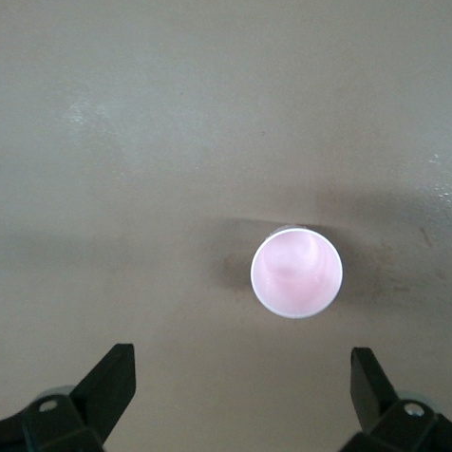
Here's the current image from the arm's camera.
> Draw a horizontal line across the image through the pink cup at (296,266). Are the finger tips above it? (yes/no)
No.
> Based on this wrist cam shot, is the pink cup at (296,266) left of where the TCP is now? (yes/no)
no
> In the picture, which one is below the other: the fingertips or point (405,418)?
In the picture, point (405,418) is below the fingertips.
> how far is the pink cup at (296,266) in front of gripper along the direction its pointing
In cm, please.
Ignoring sideways offset, the pink cup at (296,266) is ahead of the fingertips along the gripper's pointing direction by 22.4 cm.
